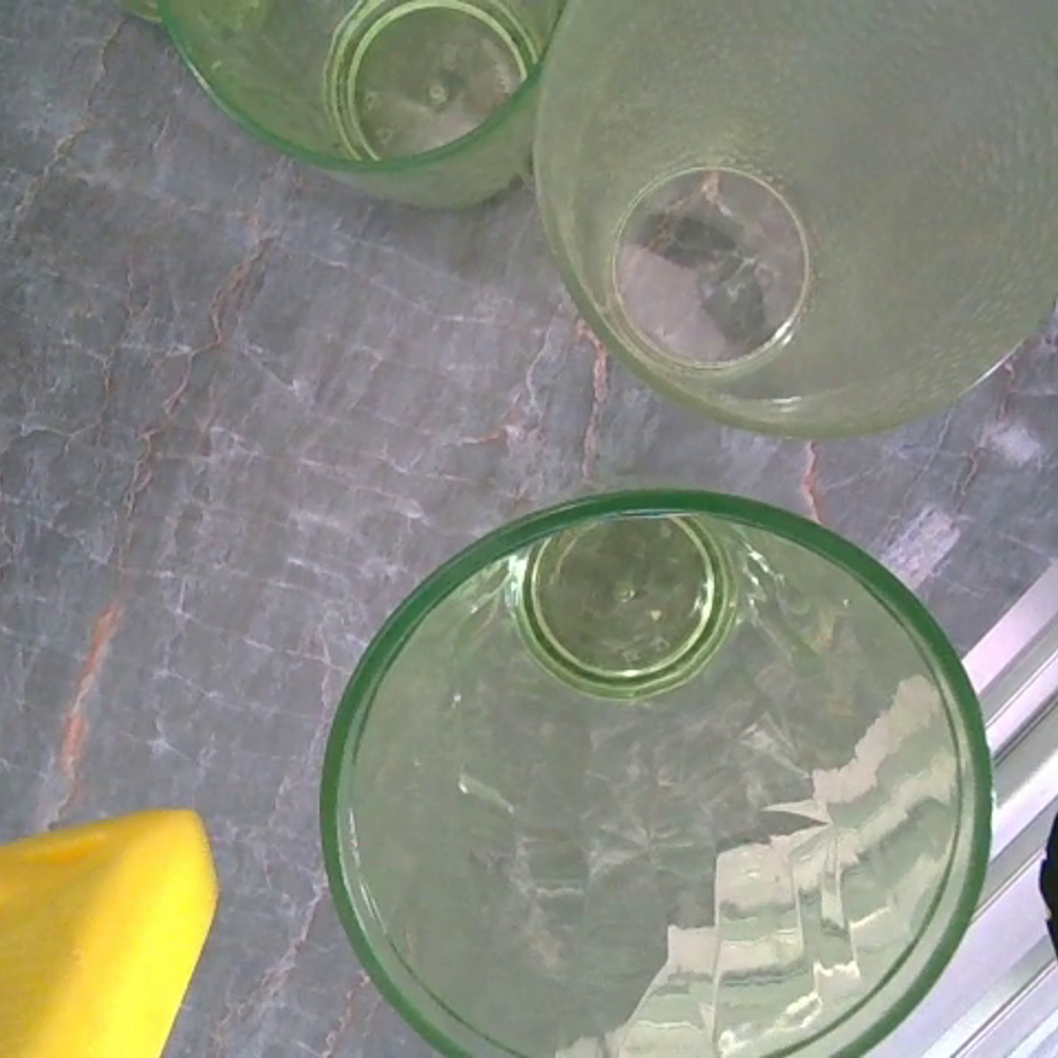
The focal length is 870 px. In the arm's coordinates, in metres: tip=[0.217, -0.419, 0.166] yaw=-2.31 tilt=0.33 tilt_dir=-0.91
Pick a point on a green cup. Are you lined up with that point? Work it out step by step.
Green cup: pixel (406, 98)
Going straight down, the gripper lands at: (590, 589)
Offset right in the picture ~ -0.044 m
Offset up in the picture ~ 0.129 m
Picture right, in the arm's axes = (cos(yaw), sin(yaw)) = (cos(-2.31), sin(-2.31)) = (-0.674, -0.739)
Picture up, in the arm's axes = (-sin(yaw), cos(yaw)) = (0.739, -0.674)
Move = offset right * picture right + offset up * picture up = -0.044 * (-0.674, -0.739) + 0.129 * (0.739, -0.674) = (0.125, -0.054) m
New position = tip + move = (0.217, -0.419) + (0.125, -0.054) = (0.342, -0.473) m
Length of the move = sqrt(0.125**2 + (-0.054)**2) = 0.136 m
Lined up (within 0.02 m)? 0.136 >= 0.02, so no
